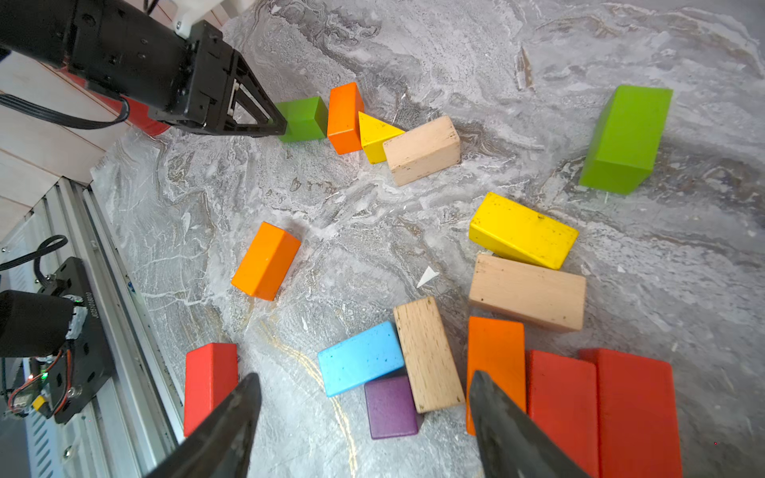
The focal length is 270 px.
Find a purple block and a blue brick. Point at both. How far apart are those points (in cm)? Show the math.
Purple block: pixel (391, 410), depth ~ 16.4 cm
Blue brick: pixel (367, 355), depth ~ 17.9 cm
Difference across the image ~ 3.0 cm
Depth difference = 17.9 - 16.4 = 1.5 cm
Distance = sqrt(difference across the image**2 + depth difference**2) = sqrt(3.0**2 + 1.5**2) = 3.4 cm
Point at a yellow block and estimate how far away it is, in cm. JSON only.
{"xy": [527, 238], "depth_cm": 17.4}
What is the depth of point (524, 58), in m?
0.254
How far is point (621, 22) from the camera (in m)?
0.235
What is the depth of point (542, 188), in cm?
20.9
